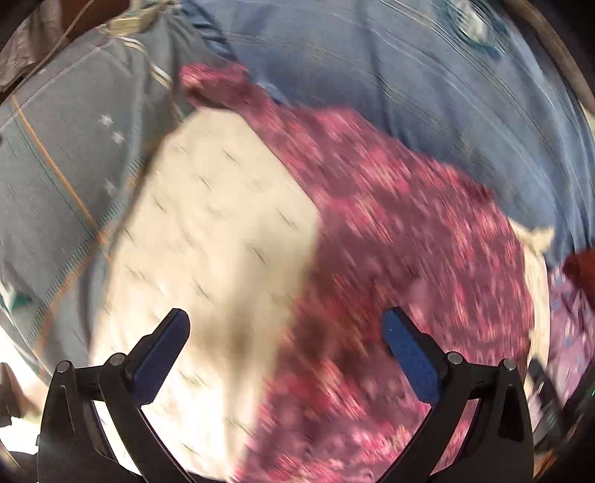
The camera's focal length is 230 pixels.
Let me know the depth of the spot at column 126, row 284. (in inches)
7 in, roughly.

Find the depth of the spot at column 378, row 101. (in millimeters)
Close to 278 mm.

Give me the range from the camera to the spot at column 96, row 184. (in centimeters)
It's about 17 cm away.

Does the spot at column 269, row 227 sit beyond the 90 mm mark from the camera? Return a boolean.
True

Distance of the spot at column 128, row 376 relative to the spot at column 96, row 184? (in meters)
Best guess: 0.21 m.

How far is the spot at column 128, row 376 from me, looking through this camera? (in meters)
Depth: 0.05 m.

